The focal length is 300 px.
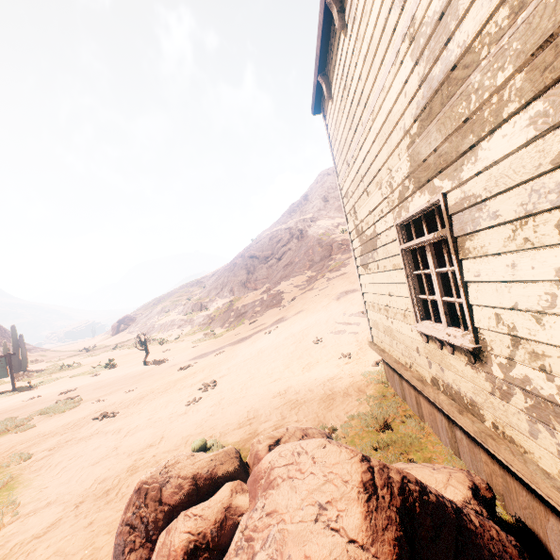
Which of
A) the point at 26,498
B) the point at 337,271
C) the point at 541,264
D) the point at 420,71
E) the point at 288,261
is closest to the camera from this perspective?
the point at 541,264

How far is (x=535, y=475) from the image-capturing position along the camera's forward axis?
2235mm

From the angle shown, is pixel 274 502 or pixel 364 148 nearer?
pixel 274 502

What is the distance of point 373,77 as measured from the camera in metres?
3.90

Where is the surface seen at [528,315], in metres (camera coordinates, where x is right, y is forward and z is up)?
(1.76, 2.10, -0.25)

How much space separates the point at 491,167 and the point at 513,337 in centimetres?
131

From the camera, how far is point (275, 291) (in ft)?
83.7

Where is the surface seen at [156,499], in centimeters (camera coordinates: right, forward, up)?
(-92, 230, -163)

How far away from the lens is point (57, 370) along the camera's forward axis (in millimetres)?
22582

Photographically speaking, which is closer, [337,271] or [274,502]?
[274,502]

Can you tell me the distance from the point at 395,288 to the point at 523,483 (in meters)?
2.75

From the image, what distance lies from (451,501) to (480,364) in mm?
1369

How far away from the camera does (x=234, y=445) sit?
592cm

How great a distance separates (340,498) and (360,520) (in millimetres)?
144

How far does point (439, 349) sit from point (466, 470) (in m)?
1.26

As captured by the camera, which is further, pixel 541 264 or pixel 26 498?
pixel 26 498

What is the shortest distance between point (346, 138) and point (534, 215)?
4688 mm

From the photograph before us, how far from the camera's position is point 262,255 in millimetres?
36711

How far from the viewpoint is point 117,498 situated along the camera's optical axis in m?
5.05

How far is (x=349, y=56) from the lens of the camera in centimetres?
469

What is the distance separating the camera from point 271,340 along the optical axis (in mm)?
13457

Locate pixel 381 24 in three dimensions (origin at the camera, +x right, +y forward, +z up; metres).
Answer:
(1.16, 3.37, 2.91)

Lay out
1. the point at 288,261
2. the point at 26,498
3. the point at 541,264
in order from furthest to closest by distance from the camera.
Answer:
the point at 288,261 → the point at 26,498 → the point at 541,264
